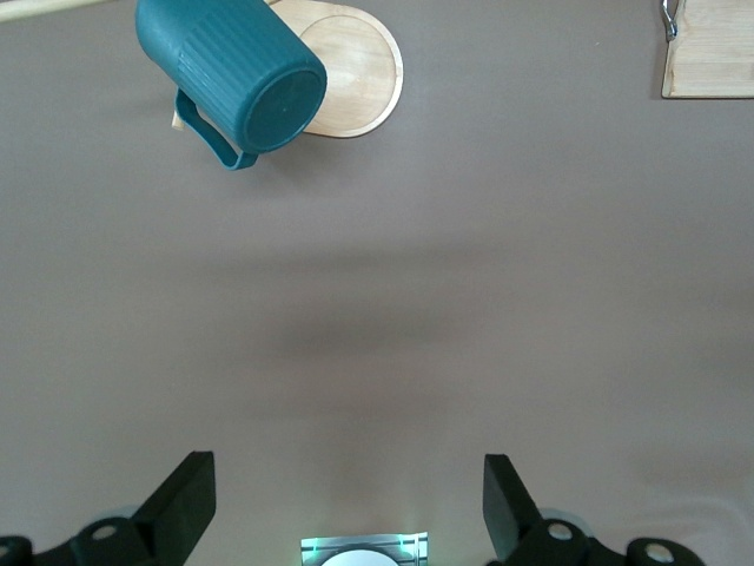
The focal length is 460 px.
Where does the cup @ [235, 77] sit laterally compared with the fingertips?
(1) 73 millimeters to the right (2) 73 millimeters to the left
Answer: 2
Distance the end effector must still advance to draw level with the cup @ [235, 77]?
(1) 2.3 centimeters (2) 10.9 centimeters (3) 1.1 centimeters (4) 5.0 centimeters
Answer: 2
